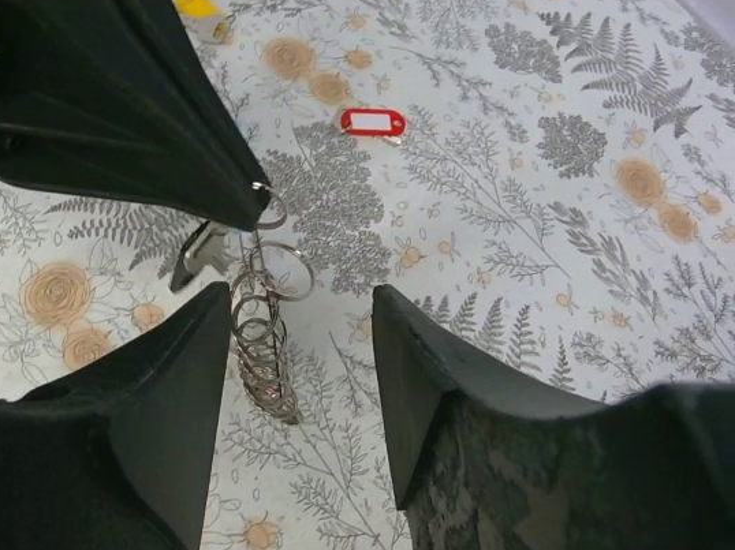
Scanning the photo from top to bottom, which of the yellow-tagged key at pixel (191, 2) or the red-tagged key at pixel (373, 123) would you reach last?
the red-tagged key
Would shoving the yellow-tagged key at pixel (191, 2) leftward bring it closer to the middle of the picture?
no
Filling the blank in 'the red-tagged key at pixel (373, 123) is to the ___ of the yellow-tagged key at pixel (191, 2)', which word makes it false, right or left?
left
